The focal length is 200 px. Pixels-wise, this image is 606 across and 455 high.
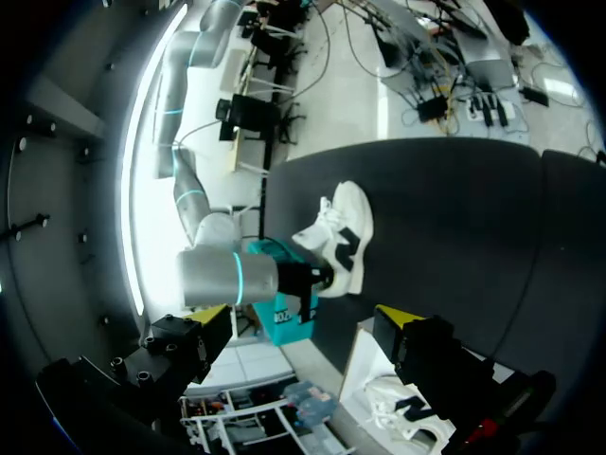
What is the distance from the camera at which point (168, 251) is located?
9.151ft

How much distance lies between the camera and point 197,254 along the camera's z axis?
29.4 cm

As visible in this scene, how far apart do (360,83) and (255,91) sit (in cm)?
224.0

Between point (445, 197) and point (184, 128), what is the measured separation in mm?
3518

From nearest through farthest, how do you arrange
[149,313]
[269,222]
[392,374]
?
1. [392,374]
2. [269,222]
3. [149,313]

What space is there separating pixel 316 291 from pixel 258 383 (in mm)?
2997

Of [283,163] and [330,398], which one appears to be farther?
[330,398]

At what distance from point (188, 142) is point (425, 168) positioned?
10.953 ft

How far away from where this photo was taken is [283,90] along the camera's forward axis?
252.1cm

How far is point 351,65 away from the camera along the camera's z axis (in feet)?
4.58

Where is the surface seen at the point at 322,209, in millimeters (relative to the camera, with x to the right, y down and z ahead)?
(41, -53, 456)

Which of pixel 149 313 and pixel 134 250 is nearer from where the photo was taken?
pixel 134 250

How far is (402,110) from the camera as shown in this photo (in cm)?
98.0

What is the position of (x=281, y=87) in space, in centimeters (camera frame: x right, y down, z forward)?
(-35.8, -227.6, 251.4)

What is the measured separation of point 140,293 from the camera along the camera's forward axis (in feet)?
8.54

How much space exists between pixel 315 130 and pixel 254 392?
3675 millimetres

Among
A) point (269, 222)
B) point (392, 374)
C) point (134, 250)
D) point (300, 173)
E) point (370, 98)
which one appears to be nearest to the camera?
point (392, 374)

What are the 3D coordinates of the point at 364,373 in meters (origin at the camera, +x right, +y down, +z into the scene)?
(0.154, 0.363, 0.411)

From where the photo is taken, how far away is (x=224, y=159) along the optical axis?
2.92m

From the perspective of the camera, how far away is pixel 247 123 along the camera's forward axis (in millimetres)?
2069

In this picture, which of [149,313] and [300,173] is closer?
[300,173]

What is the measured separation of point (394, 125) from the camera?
106.8 cm

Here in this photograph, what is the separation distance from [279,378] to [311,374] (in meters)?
0.70
